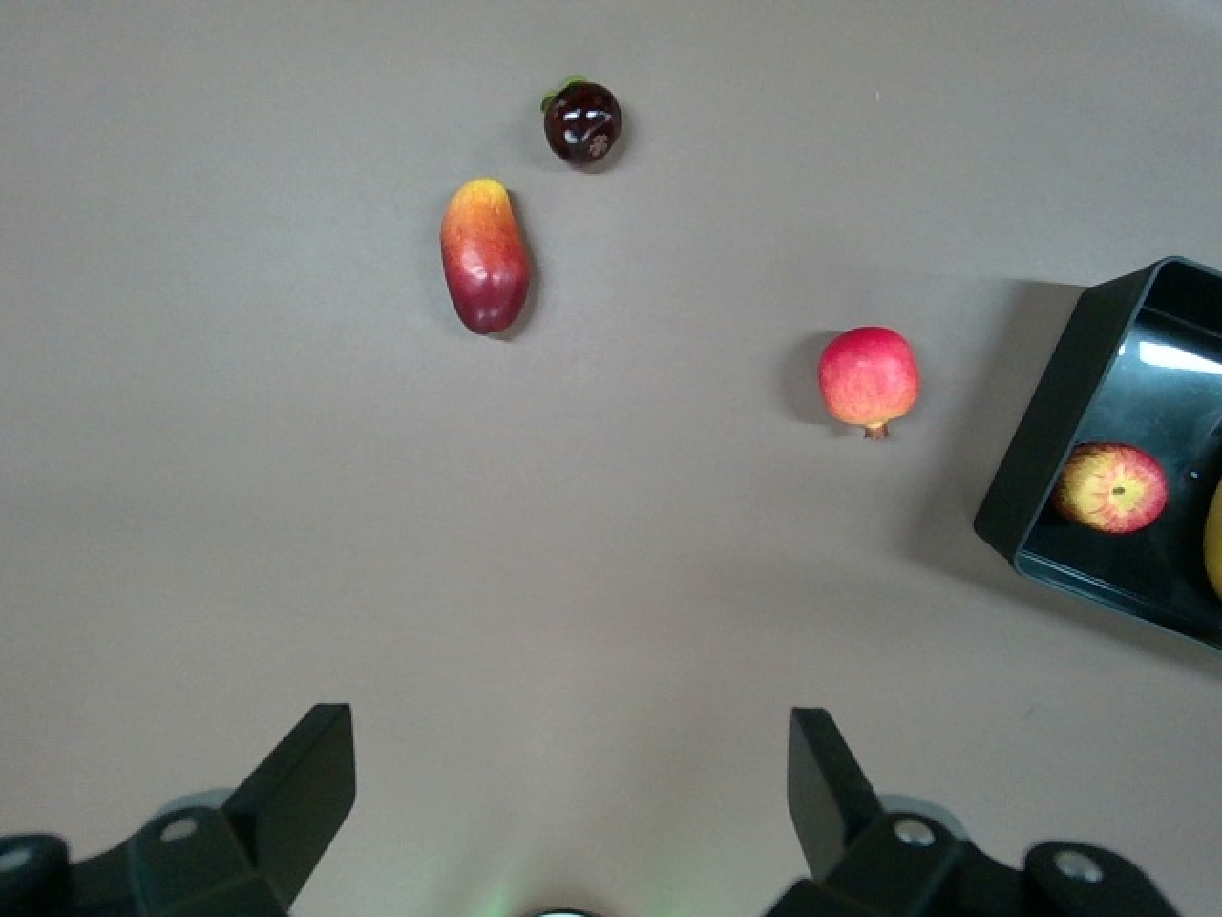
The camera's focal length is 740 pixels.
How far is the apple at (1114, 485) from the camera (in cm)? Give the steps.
Real size ~ 6.9 cm
Edge pixels: (1097, 531), (1130, 445)
Size in pixels = sqrt((1130 - 1097)**2 + (531 - 445)**2) = 92 px
Distance from the camera = focal length * real size / size in pixels = 740 * 6.9 / 92 = 55.5 cm
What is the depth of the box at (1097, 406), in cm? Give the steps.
Real size ~ 26.3 cm
Edge pixels: (1097, 287), (1097, 600)
Size in pixels = 600 - 287 = 313 px
Distance from the camera = focal length * real size / size in pixels = 740 * 26.3 / 313 = 62.2 cm
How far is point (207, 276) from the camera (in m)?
0.647
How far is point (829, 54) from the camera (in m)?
0.586
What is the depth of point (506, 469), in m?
0.653
